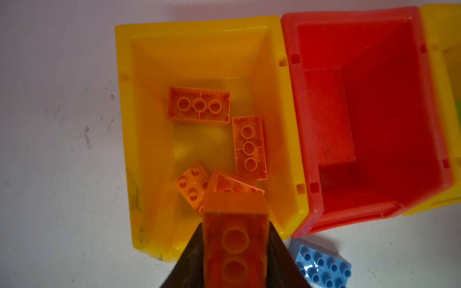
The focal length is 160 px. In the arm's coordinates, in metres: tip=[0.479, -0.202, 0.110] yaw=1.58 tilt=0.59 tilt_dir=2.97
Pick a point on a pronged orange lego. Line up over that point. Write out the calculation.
Pronged orange lego: at (236, 213)
Spot straight below the gripper: (231, 232)
Offset right in the image: about -0.002 m
Offset up in the image: about 0.019 m
Image right, in the arm's axes = (cos(yaw), sin(yaw)) = (cos(1.58), sin(1.58)) = (-0.009, 1.000)
Image up, in the arm's axes = (-sin(yaw), cos(yaw)) = (-1.000, -0.009)
Move = offset right * image right + offset up * image up = -0.002 * (-0.009, 1.000) + 0.019 * (-1.000, -0.009) = (-0.019, -0.002) m
Target = tip + move = (0.479, -0.202) + (-0.019, -0.002) = (0.460, -0.204) m
Distance to move = sqrt((-0.019)^2 + (-0.002)^2) = 0.019 m
Lined up before the move (within 0.02 m)? 0.019 < 0.02, so yes
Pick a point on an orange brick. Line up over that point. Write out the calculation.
Orange brick: at (199, 106)
Spot straight below the gripper: (231, 232)
Offset right in the image: about -0.026 m
Offset up in the image: about 0.094 m
Image right, in the arm's axes = (cos(yaw), sin(yaw)) = (cos(1.58), sin(1.58)) = (-0.009, 1.000)
Image up, in the arm's axes = (-sin(yaw), cos(yaw)) = (-1.000, -0.009)
Move = offset right * image right + offset up * image up = -0.026 * (-0.009, 1.000) + 0.094 * (-1.000, -0.009) = (-0.094, -0.027) m
Target = tip + move = (0.479, -0.202) + (-0.094, -0.027) = (0.385, -0.229) m
Distance to move = sqrt((-0.094)^2 + (-0.027)^2) = 0.098 m
Lined up before the move (within 0.02 m)? 0.098 >= 0.02, so no
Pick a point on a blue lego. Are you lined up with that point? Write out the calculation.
Blue lego: at (324, 268)
Spot straight below the gripper: (231, 232)
Offset right in the image: about 0.108 m
Offset up in the image: about -0.069 m
Image right, in the arm's axes = (cos(yaw), sin(yaw)) = (cos(1.58), sin(1.58)) = (-0.009, 1.000)
Image up, in the arm's axes = (-sin(yaw), cos(yaw)) = (-1.000, -0.009)
Move = offset right * image right + offset up * image up = 0.108 * (-0.009, 1.000) + (-0.069) * (-1.000, -0.009) = (0.068, 0.109) m
Target = tip + move = (0.479, -0.202) + (0.068, 0.109) = (0.547, -0.093) m
Distance to move = sqrt(0.068^2 + 0.109^2) = 0.128 m
Lined up (within 0.02 m)? 0.128 >= 0.02, so no
